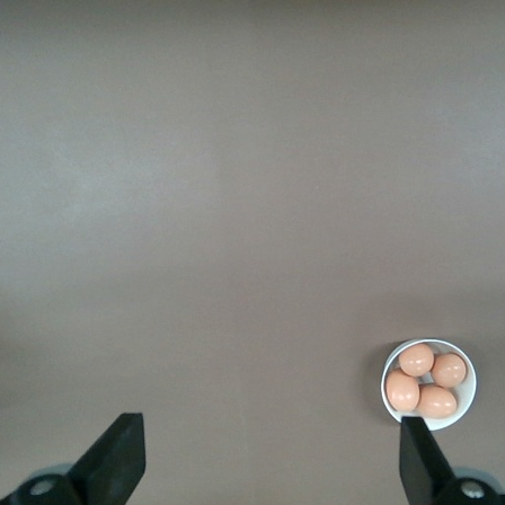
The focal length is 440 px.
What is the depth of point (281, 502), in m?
0.603
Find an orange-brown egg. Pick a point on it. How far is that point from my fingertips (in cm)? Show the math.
Where the fingertips would meet: at (276, 425), depth: about 16.4 cm
Orange-brown egg: at (416, 360), depth: about 52.7 cm
Ahead = object depth - fingertip depth = 52.7 - 16.4 = 36.3 cm
Right of the fingertips: about 14.6 cm
Down from the fingertips: about 5.3 cm
Straight-line distance = sqrt(ahead^2 + right^2 + down^2) = sqrt(36.3^2 + 14.6^2 + 5.3^2) = 39.5 cm
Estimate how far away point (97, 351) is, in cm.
58.1
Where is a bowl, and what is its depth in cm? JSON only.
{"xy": [463, 391], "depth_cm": 53.9}
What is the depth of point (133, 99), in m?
0.543
